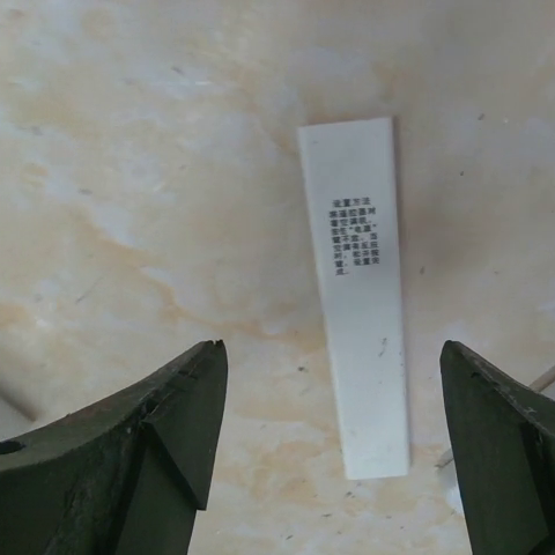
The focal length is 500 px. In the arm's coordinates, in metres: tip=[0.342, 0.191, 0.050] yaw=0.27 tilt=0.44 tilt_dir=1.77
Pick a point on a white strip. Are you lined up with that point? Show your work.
White strip: pixel (348, 149)
Spot straight below the gripper: (328, 298)
Error right in the picture ≈ 0.006 m
Error up in the picture ≈ 0.053 m
Picture right, in the arm's axes = (cos(yaw), sin(yaw)) = (cos(0.27), sin(0.27)) = (0.964, 0.267)
Picture up, in the arm's axes = (-sin(yaw), cos(yaw)) = (-0.267, 0.964)
Move = error right × picture right + error up × picture up = 0.006 × (0.964, 0.267) + 0.053 × (-0.267, 0.964) = (-0.008, 0.053) m
New position = tip + move = (0.342, 0.191) + (-0.008, 0.053) = (0.334, 0.244) m
Length of the move = √((-0.008)² + 0.053²) = 0.054 m
Lined up (within 0.02 m)? 0.054 ≥ 0.02, so no
